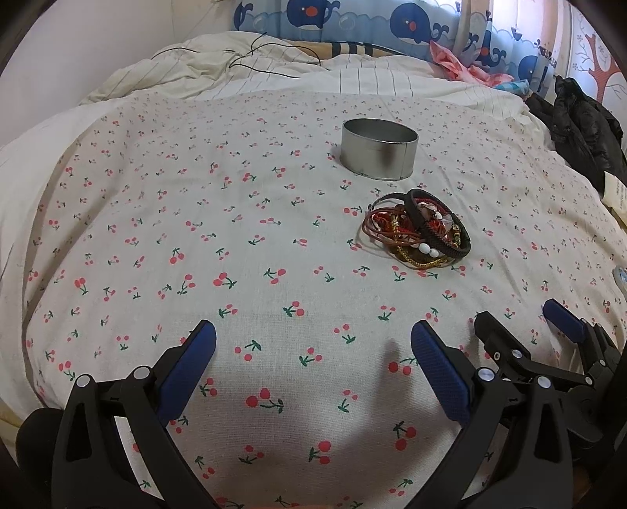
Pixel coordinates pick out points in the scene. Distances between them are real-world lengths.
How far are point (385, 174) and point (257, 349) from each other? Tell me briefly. Point (385, 174) and point (257, 349) are 152mm apart.
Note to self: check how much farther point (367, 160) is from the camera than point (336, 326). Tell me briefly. Along the depth axis, point (367, 160) lies beyond point (336, 326) by 76mm.
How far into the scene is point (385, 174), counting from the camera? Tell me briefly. Point (385, 174) has a depth from the camera of 170mm.
